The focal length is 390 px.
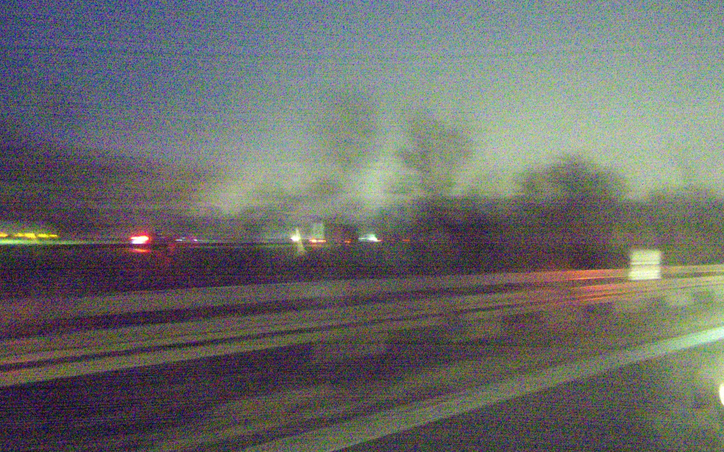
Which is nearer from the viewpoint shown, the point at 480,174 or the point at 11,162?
the point at 11,162

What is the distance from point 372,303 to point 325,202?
326cm

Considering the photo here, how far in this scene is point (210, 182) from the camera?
837 cm

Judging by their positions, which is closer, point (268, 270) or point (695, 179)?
point (268, 270)

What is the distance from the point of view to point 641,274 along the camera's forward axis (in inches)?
286

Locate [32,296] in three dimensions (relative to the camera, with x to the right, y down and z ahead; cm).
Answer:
(-521, 107, 614)

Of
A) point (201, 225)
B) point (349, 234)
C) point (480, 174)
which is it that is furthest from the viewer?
point (480, 174)

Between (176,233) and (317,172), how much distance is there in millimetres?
3483

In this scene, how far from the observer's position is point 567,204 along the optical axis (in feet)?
50.5

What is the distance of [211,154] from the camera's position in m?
8.43

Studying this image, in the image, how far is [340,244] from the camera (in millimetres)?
9999

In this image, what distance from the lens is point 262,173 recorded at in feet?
45.0

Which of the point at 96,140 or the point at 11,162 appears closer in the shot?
the point at 11,162

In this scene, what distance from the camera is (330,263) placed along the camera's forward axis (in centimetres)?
1036

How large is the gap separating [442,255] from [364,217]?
5.07 m

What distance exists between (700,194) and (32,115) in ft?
93.2

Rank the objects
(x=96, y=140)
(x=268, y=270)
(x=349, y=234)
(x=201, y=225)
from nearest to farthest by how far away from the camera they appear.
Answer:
(x=96, y=140) → (x=201, y=225) → (x=349, y=234) → (x=268, y=270)

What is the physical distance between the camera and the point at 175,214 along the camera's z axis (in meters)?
8.60

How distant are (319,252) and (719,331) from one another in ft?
27.9

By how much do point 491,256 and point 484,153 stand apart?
6.73m

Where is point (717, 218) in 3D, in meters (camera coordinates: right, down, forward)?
(18.99, -0.40, 21.04)

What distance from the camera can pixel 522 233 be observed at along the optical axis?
14752 mm

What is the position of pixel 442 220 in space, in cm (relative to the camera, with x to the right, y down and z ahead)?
(305, -19, 1483)
